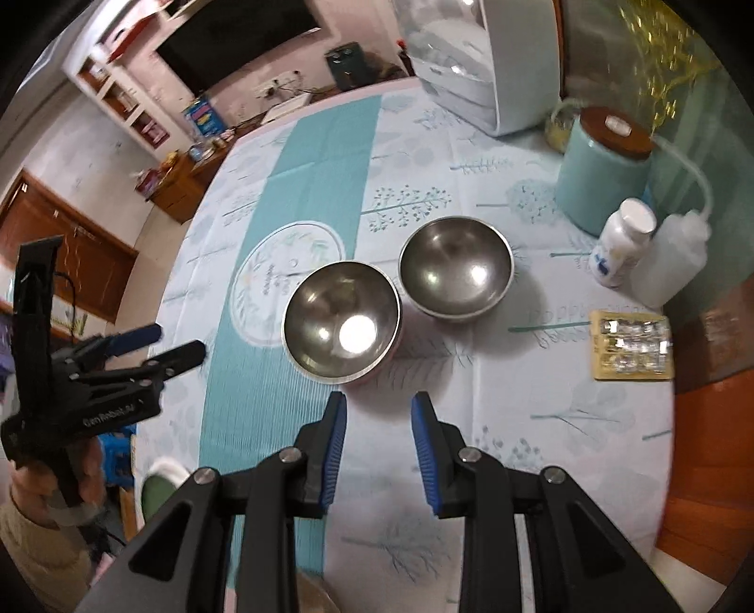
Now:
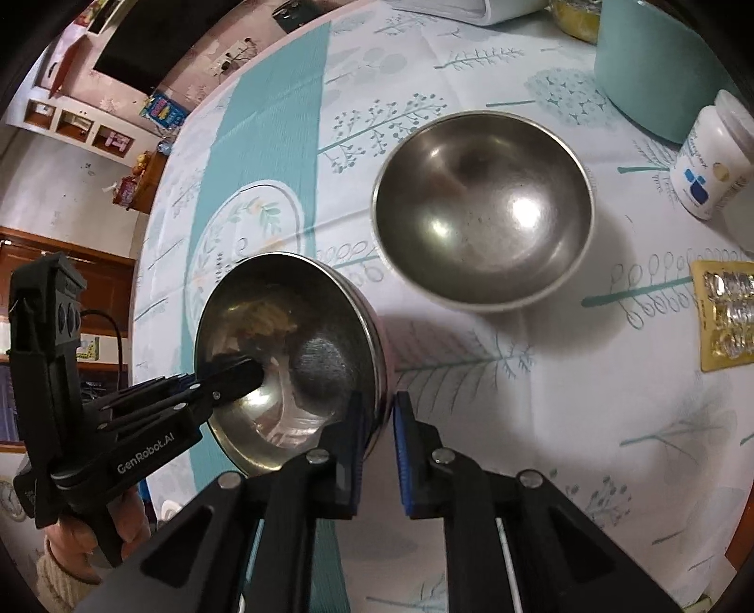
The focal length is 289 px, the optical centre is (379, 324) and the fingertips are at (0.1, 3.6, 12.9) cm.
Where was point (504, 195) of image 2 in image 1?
[469, 265]
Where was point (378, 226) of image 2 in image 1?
[400, 271]
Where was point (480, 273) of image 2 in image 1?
[450, 303]
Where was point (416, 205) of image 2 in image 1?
[422, 263]
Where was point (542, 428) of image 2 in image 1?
[478, 400]
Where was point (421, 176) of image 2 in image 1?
[427, 248]
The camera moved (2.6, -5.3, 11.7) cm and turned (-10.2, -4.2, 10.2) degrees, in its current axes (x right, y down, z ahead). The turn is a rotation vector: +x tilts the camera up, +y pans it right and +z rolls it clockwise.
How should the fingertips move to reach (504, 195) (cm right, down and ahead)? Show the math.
In image 1: (469, 265)
Lens distortion: too large to triangulate
Estimated depth ≈ 13.1 cm
Right of the camera ≈ 6.6 cm
Down from the camera ≈ -6.8 cm
From the fingertips = (right, down, depth) - fingertips = (6.6, -6.8, 13.1) - (0.1, 3.6, 12.9) = (6.5, -10.4, 0.2) cm
Would the fingertips close on that exact spot? no
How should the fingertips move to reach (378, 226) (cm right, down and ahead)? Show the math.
In image 1: (400, 271)
Lens distortion: small
Without the rotation = (400, 271) rotated by (10.2, 4.2, -10.2) degrees = (408, 210)
Parallax in x = 408 - 378 = 30 px
Pixels from centre = 408 - 379 = 29 px
Depth = (focal length × move right - pixels from centre × move ahead) / parallax = (289 × 2.6 - 29 × 11.7) / 30 = (751.4 - 339.3) / 30 = 412.1 / 30 = 13.7 cm
Right of the camera ≈ 0.0 cm
Down from the camera ≈ -4.8 cm
From the fingertips = (right, down, depth) - fingertips = (0.0, -4.8, 13.7) - (0.1, 3.6, 12.9) = (-0.1, -8.4, 0.8) cm
Would the fingertips close on that exact spot? no
